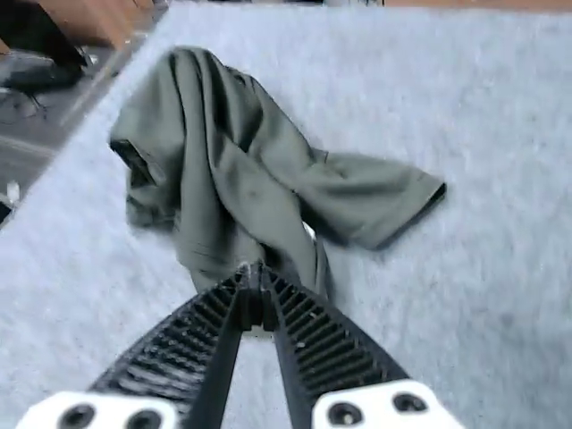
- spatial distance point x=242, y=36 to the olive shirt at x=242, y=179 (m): 0.221
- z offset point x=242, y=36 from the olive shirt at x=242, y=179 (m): 0.144
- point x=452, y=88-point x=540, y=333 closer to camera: point x=540, y=333
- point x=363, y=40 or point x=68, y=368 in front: point x=68, y=368
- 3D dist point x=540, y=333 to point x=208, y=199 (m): 0.226
